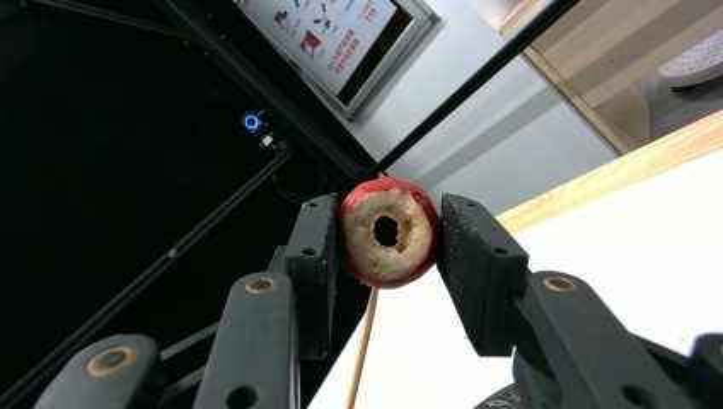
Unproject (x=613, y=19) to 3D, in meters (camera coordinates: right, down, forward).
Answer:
(0.805, -0.589, 1.172)

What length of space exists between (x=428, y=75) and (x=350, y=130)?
1.657 ft

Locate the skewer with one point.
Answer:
(362, 350)

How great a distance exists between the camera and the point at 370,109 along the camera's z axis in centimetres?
174.0

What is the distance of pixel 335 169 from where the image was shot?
1568 millimetres

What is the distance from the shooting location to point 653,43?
1.163 meters

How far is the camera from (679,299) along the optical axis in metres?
0.211

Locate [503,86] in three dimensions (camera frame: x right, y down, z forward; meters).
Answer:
(0.542, -0.447, 1.398)

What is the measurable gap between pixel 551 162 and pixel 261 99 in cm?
118.9

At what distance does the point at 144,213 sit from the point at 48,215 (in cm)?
24.4

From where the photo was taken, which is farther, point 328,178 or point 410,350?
point 328,178

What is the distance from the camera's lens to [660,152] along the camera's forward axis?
34.6 centimetres

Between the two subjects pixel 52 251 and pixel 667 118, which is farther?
pixel 667 118

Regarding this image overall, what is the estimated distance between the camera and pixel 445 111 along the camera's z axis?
1.231 meters

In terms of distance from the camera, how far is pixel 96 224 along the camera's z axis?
1135mm

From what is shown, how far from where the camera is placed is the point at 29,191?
1075 millimetres

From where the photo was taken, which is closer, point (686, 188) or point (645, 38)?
point (686, 188)

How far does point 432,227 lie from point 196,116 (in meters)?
1.524
